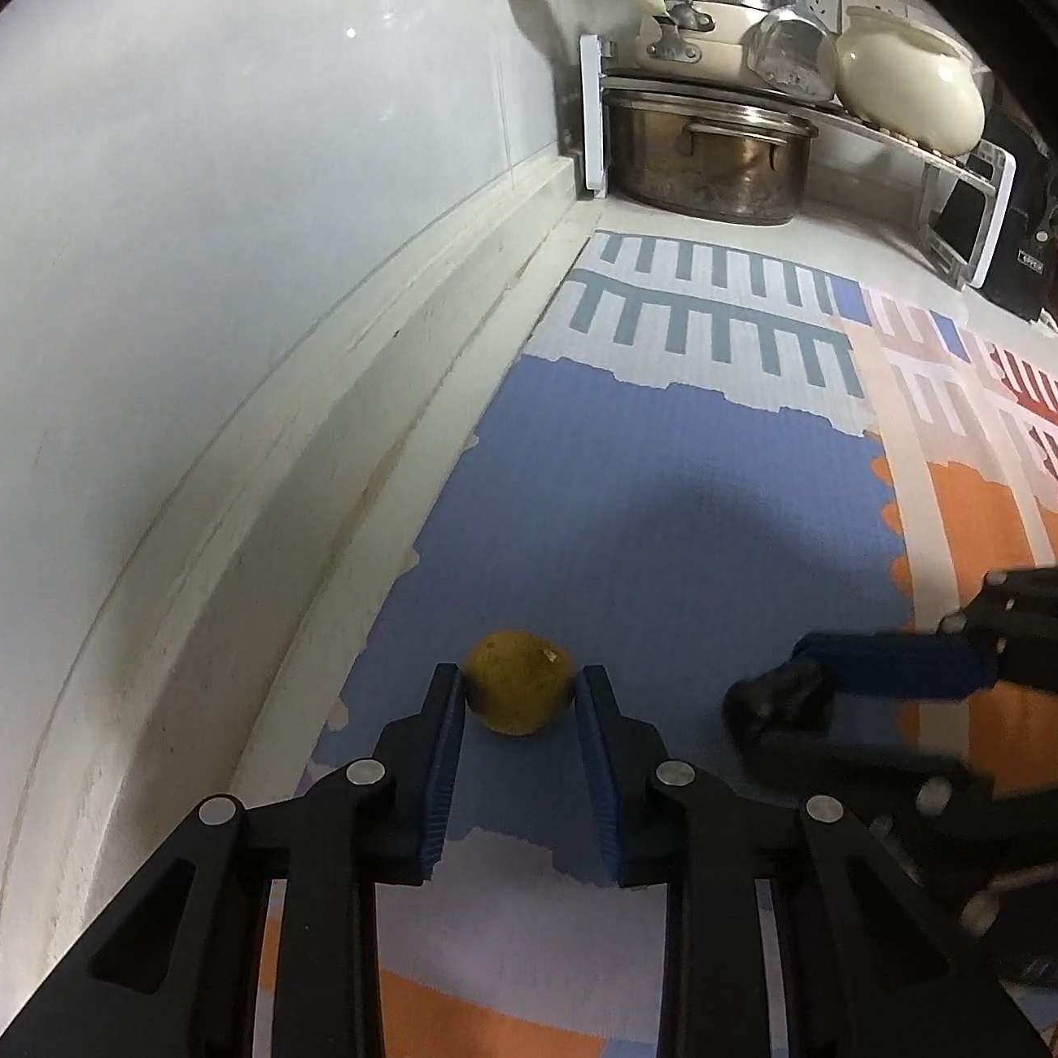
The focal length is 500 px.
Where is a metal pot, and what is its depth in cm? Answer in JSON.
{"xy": [703, 163], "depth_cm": 29.4}
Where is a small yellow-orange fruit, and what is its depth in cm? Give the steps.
Position in the image: (518, 682)
Opposite edges: (473, 648), (557, 717)
Span in pixels = sqrt((557 - 473)**2 + (717 - 648)**2) = 109 px
Real span ~ 2.7 cm
Depth = focal length * real span / span in pixels = 500 * 2.7 / 109 = 12.4 cm
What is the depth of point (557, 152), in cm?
32.8
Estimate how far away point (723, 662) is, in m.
0.14
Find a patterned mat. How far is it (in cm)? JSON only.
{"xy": [688, 505], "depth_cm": 16.9}
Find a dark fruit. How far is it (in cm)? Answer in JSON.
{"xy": [773, 701], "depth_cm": 10.8}
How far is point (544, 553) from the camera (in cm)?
16.1
